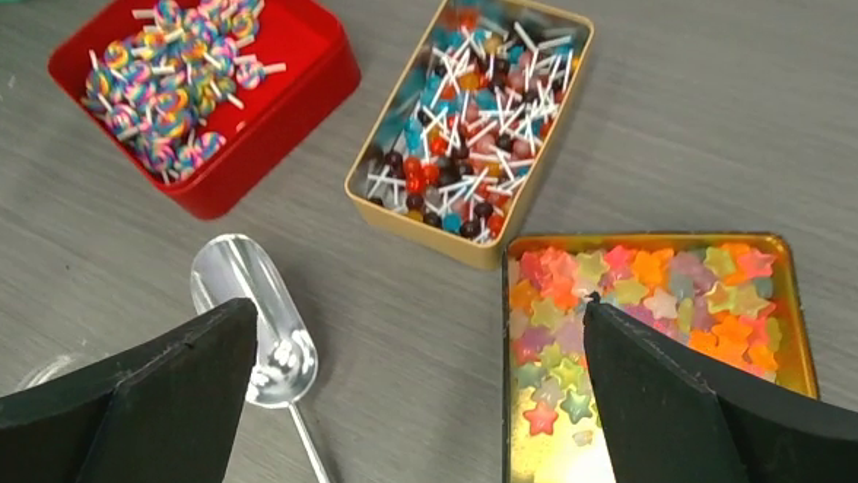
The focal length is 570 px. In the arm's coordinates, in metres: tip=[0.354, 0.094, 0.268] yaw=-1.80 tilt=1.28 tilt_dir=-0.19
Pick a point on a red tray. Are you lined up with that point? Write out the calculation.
Red tray: at (301, 34)
Going straight down, the gripper lands at: (467, 419)
Gap right in the picture ~ -0.137 m
Gap up in the picture ~ 0.321 m
Picture right, in the arm's axes = (cos(yaw), sin(yaw)) = (cos(-1.80), sin(-1.80)) = (-0.227, -0.974)
Picture up, in the arm's axes = (-sin(yaw), cos(yaw)) = (0.974, -0.227)
Move = gap right * picture right + gap up * picture up = -0.137 * (-0.227, -0.974) + 0.321 * (0.974, -0.227) = (0.344, 0.061) m
Target = tip + move = (0.354, 0.094) + (0.344, 0.061) = (0.698, 0.155) m
Length of the move = sqrt(0.344**2 + 0.061**2) = 0.349 m
Lined up (within 0.02 m)? 0.349 >= 0.02, so no
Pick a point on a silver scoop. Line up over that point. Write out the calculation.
Silver scoop: at (232, 267)
Going straight down, the gripper lands at: (467, 419)
Gap right in the picture ~ -0.146 m
Gap up in the picture ~ 0.088 m
Picture right, in the arm's axes = (cos(yaw), sin(yaw)) = (cos(-1.80), sin(-1.80)) = (-0.227, -0.974)
Picture up, in the arm's axes = (-sin(yaw), cos(yaw)) = (0.974, -0.227)
Move = gap right * picture right + gap up * picture up = -0.146 * (-0.227, -0.974) + 0.088 * (0.974, -0.227) = (0.119, 0.122) m
Target = tip + move = (0.354, 0.094) + (0.119, 0.122) = (0.473, 0.216) m
Length of the move = sqrt(0.119**2 + 0.122**2) = 0.170 m
Lined up to begin with (within 0.02 m)? 0.170 >= 0.02, so no
